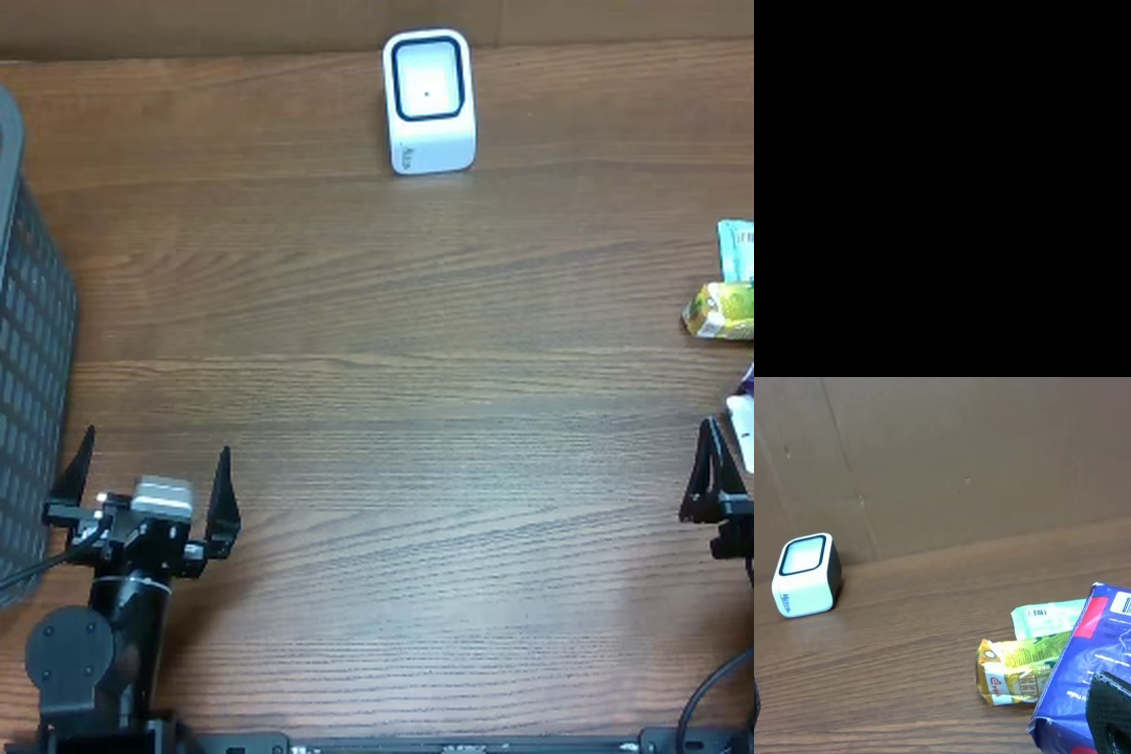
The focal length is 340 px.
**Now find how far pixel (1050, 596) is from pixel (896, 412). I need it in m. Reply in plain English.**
They're about 0.372 metres apart.

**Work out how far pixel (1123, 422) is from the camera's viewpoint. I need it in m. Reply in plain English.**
The camera is 0.544 metres from pixel (1123, 422).

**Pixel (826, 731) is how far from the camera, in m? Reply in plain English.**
The depth is 0.315 metres.

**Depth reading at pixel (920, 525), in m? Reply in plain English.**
I'd estimate 0.631 metres.

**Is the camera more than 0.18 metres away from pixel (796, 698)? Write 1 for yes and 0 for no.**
1

